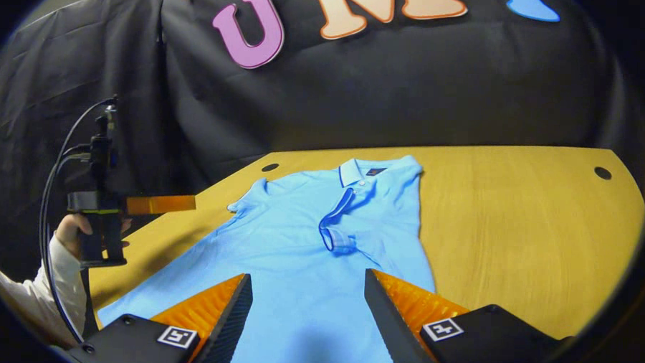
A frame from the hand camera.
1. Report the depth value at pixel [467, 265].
Estimated at 198 millimeters.
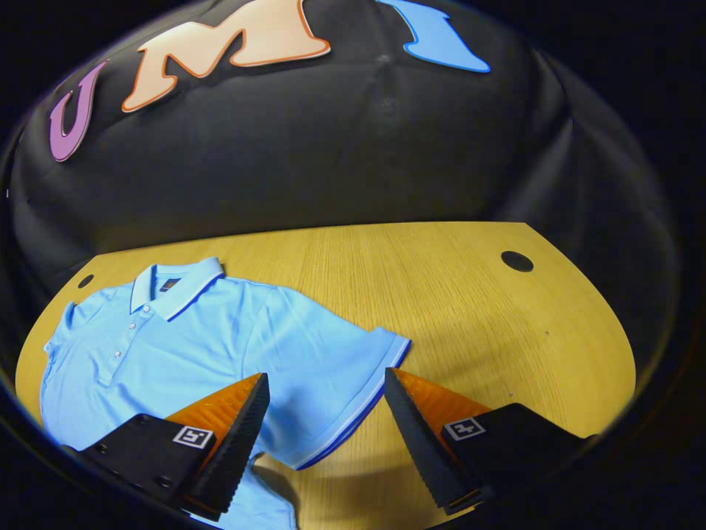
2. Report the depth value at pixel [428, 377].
Estimated at 174 millimeters.
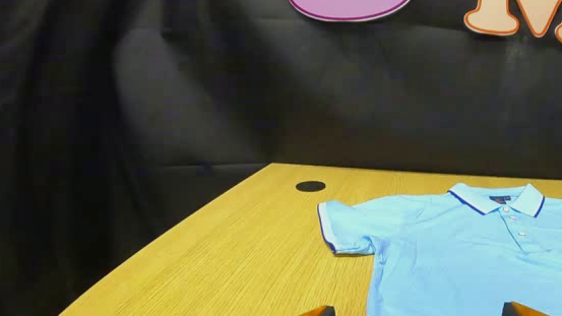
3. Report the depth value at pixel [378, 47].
Estimated at 561 millimeters.
